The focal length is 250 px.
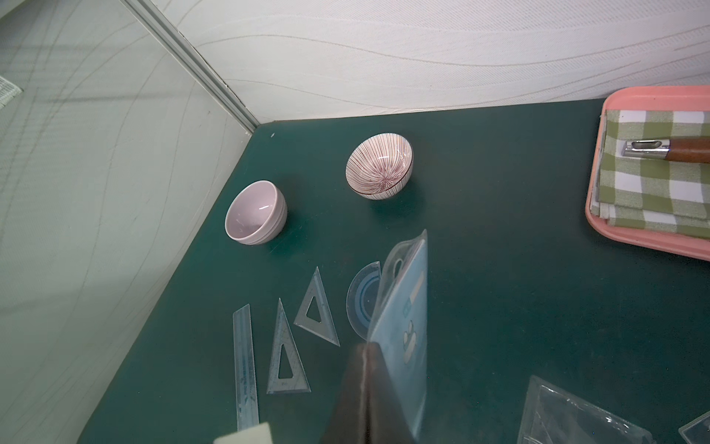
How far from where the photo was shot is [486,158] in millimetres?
394

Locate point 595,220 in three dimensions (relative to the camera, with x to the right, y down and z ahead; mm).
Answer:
(266, 5, 286)

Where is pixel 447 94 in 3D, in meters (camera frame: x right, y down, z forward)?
(0.159, -0.216, 0.475)

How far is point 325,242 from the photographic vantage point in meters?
0.435

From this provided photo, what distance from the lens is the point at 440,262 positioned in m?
0.344

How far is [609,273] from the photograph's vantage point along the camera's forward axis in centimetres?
27.1

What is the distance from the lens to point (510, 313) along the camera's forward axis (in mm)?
288

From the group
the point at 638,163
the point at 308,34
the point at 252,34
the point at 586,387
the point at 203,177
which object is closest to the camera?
the point at 586,387

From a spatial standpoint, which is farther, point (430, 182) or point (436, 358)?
point (430, 182)

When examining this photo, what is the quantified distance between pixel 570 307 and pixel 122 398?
0.708 metres

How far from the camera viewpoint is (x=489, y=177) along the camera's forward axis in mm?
377

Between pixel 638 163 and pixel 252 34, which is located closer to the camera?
pixel 638 163

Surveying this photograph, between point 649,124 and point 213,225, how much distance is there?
77.3 cm

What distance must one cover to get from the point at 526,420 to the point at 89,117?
2.498ft

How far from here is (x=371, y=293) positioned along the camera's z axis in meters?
0.360

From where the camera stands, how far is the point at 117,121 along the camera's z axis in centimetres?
47.2

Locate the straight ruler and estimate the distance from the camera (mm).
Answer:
(244, 365), 382 mm

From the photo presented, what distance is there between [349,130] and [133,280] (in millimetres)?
536
